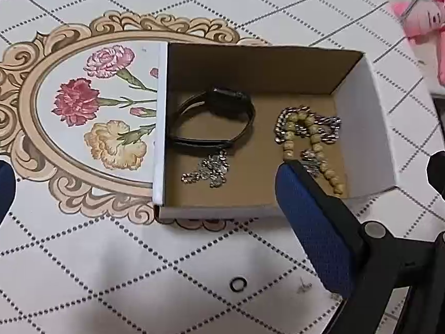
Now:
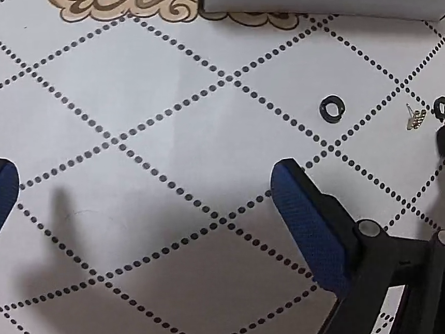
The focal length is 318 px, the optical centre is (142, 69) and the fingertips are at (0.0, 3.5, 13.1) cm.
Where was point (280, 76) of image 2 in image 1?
[206, 263]
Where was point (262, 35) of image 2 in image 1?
[197, 236]
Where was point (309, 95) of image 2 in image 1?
[224, 275]
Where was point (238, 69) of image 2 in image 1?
[176, 259]
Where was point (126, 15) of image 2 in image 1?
[105, 214]
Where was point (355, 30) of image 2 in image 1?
[270, 227]
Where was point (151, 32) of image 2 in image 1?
[122, 229]
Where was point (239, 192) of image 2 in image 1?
[170, 328]
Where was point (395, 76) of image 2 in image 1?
[294, 259]
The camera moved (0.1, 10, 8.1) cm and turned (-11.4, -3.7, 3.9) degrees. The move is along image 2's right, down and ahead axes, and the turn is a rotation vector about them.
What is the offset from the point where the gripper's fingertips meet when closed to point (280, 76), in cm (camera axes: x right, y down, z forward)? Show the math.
Match in image 1: (206, 263)
Lens distortion: too large to triangulate
Depth ~ 15.3 cm
Right of the camera ~ 7.1 cm
Down from the camera ~ 0.4 cm
From the fingertips = (right, down, depth) - fingertips = (7.1, 0.4, 15.3) - (0.0, 3.5, 13.1) = (7.1, -3.1, 2.2) cm
Would closing now pinch that exact spot? no
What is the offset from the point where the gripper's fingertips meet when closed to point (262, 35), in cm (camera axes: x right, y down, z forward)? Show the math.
Match in image 1: (197, 236)
Lens distortion: too large to triangulate
Depth ~ 16.2 cm
Right of the camera ~ 6.4 cm
Down from the camera ~ -1.8 cm
From the fingertips = (right, down, depth) - fingertips = (6.4, -1.8, 16.2) - (0.0, 3.5, 13.1) = (6.4, -5.3, 3.1) cm
Would closing now pinch that exact spot? no
